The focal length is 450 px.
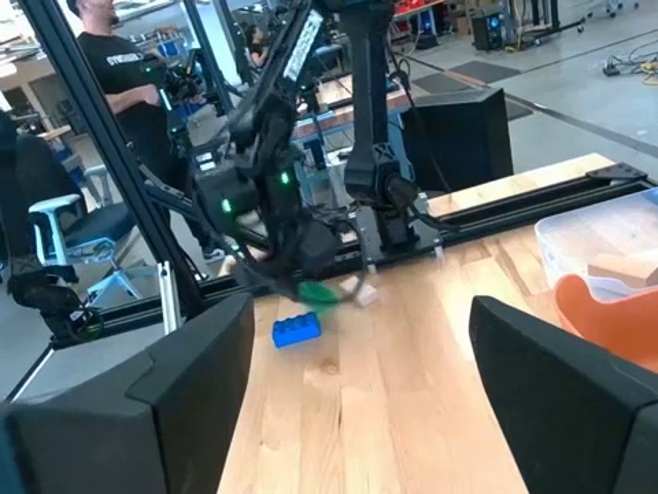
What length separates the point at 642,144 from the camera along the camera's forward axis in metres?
2.616

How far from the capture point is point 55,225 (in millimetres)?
2261

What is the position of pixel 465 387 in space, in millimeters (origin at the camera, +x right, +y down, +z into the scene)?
(139, 143, 454)

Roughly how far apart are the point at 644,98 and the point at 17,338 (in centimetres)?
461.0

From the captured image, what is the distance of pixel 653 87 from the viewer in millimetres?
3335

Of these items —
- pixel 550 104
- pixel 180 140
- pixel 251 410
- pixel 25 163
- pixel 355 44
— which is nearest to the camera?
pixel 251 410

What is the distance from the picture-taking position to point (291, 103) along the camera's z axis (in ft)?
1.689

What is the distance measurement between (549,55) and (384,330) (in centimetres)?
538.2

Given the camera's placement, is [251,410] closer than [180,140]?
Yes

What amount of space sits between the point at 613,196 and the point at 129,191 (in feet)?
2.352

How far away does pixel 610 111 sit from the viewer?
3170 millimetres

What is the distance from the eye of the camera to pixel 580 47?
477.5 cm

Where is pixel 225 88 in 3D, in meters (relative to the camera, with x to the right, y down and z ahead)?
(-0.461, -0.703, 1.957)

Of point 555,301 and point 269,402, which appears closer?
point 555,301

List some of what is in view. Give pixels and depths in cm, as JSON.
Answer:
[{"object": "table", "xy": [420, 330], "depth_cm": 55.0}, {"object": "blue block", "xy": [295, 330], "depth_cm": 60.1}]

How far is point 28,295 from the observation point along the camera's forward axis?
2.299ft

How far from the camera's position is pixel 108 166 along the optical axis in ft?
2.065

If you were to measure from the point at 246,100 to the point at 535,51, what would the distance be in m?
5.607
